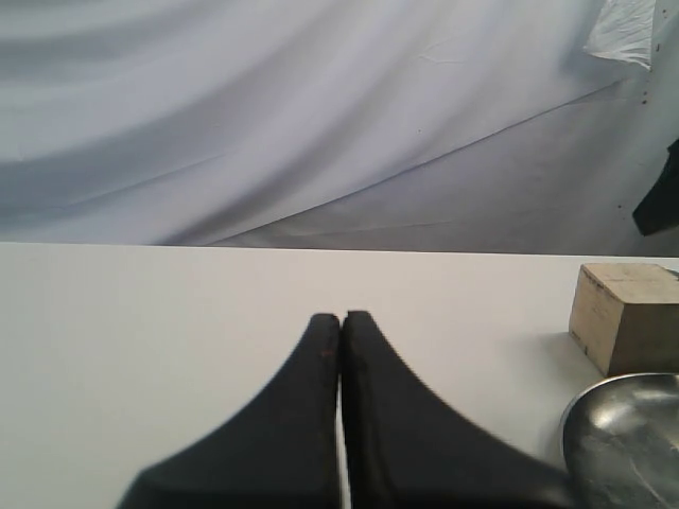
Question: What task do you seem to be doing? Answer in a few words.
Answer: Possibly tabletop pick-and-place

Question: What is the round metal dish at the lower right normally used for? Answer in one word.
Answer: Holding

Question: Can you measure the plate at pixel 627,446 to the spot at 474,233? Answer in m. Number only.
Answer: 0.754

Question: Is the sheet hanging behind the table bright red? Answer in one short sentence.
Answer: No, the hanging sheet is white or pale grey.

